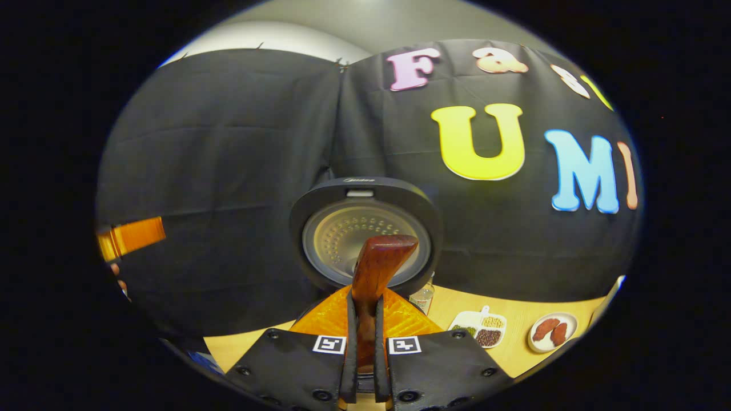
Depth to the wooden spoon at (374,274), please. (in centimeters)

Roughly 9.6 centimeters.

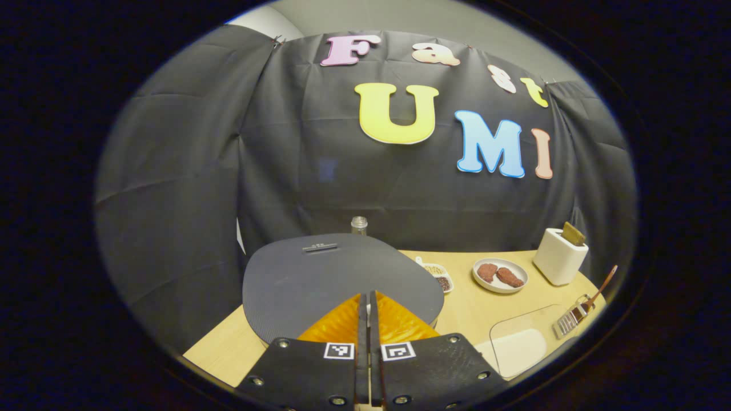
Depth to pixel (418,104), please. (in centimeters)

Roughly 61.8 centimeters.

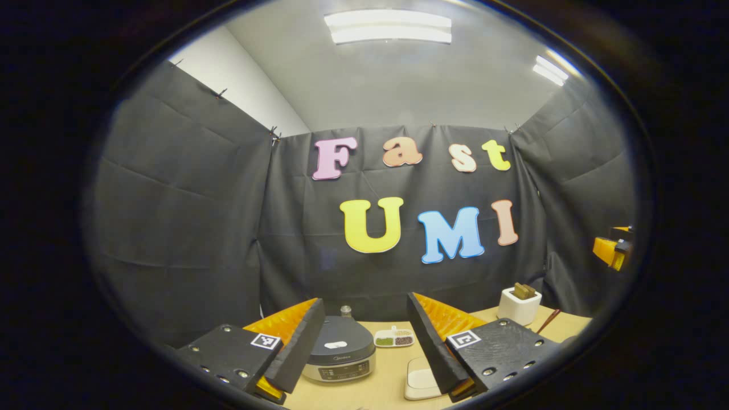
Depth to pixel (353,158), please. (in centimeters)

Roughly 119.6 centimeters.

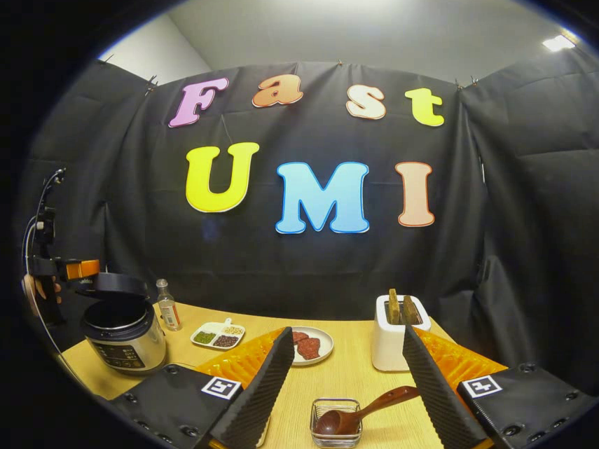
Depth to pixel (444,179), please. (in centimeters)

Roughly 87.8 centimeters.

